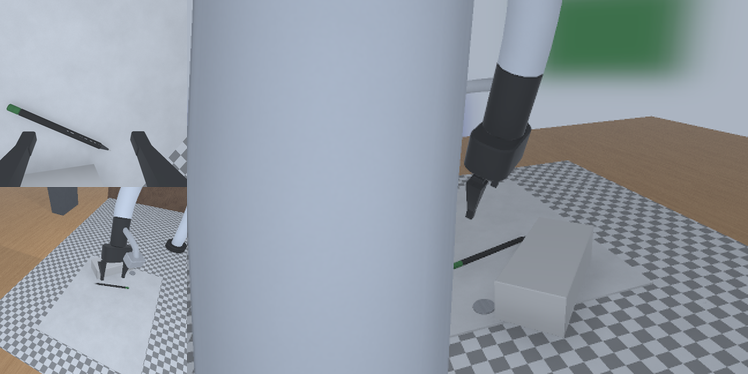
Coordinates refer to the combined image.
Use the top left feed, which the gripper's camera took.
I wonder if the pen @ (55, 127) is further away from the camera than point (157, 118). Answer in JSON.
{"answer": false}
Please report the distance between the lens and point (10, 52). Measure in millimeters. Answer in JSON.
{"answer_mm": 147}
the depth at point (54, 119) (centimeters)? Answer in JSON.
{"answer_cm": 16.8}
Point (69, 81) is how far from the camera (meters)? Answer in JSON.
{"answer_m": 0.166}
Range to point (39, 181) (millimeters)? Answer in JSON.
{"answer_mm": 156}
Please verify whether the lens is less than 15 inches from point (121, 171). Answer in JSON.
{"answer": true}
